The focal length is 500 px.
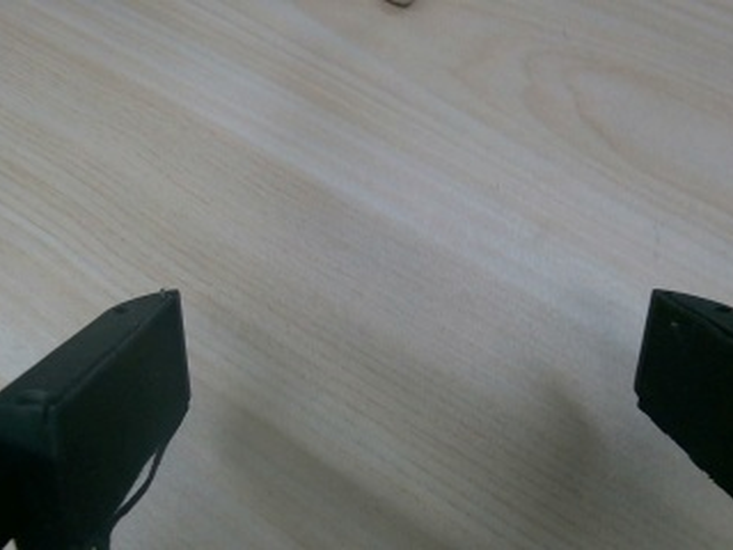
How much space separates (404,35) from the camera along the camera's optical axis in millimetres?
151

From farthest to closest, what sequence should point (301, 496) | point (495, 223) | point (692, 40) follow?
point (692, 40) > point (495, 223) > point (301, 496)

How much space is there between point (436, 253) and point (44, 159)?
0.109m

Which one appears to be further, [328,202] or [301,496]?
[328,202]

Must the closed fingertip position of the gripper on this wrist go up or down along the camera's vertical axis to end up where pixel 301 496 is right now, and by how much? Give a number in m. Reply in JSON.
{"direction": "down", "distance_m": 0.040}

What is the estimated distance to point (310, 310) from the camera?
0.390ft

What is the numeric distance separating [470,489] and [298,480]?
0.036m

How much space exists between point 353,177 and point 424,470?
74mm

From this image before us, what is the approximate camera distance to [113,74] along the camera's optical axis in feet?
0.481

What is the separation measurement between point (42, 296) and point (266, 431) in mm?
65

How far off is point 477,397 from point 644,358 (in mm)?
36

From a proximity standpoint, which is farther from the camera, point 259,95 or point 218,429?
point 259,95

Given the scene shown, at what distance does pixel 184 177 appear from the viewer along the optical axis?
0.436 feet

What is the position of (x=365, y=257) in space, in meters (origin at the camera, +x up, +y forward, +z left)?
(0.004, 0.124, 0.000)

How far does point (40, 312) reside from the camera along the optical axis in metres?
0.119

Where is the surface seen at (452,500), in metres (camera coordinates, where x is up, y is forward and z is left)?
(-0.047, 0.103, -0.018)

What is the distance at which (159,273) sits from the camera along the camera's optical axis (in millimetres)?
123

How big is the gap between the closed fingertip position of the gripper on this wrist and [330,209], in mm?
34

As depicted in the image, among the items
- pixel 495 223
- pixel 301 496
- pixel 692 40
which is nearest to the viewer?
pixel 301 496

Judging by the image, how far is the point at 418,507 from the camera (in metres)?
0.103

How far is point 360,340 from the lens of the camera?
116 millimetres

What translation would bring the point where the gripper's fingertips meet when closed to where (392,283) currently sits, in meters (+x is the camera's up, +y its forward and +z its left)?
(0.005, 0.009, 0.003)

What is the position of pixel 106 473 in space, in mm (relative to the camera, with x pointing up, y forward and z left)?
(-26, 64, 34)

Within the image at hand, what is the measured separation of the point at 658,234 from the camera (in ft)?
0.413

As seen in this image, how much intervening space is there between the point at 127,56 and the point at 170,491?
0.124 meters

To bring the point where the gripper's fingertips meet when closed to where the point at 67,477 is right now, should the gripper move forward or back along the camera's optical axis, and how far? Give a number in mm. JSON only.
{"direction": "back", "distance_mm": 55}

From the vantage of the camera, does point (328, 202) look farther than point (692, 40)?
No
